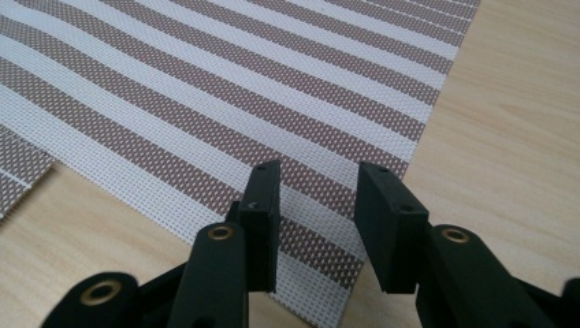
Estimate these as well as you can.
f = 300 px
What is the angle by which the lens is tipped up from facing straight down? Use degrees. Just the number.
28
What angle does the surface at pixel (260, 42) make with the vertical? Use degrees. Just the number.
90
